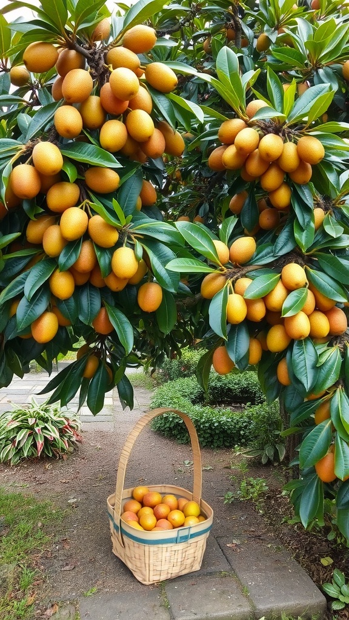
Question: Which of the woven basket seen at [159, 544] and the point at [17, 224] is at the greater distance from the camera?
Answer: the woven basket seen at [159, 544]

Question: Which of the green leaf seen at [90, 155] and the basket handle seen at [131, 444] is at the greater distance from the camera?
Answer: the basket handle

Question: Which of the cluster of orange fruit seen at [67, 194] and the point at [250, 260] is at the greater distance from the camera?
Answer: the point at [250, 260]

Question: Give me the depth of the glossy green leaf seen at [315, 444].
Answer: 105.2 centimetres

